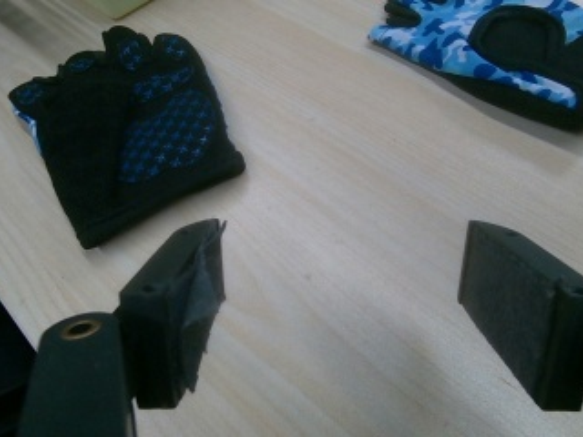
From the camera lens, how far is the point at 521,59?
0.170 metres

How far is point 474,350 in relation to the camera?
0.126 metres

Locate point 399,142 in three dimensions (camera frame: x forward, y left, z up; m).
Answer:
(0.171, -0.047, 0.033)

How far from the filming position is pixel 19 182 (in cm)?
18.2

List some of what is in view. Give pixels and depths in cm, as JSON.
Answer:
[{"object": "black glove", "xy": [128, 128], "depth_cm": 17.8}, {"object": "blue glove", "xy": [521, 46], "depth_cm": 18.1}]

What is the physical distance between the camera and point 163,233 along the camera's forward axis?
161mm

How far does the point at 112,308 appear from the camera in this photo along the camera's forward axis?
0.147 metres

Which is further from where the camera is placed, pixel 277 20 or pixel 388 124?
pixel 277 20

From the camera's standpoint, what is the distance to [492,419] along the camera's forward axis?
0.115 meters

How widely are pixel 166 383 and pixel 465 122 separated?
161mm

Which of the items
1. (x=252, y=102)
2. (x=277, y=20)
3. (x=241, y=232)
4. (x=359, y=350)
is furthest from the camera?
(x=277, y=20)

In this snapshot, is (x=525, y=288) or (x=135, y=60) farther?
(x=135, y=60)

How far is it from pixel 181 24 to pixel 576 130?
8.31 inches

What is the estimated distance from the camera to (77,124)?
0.178 metres

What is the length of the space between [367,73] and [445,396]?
0.148 metres

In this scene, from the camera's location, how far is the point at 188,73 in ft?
0.634

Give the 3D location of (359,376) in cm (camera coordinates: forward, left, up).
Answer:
(12.6, -2.2, -5.0)

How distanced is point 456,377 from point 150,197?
12.6 cm
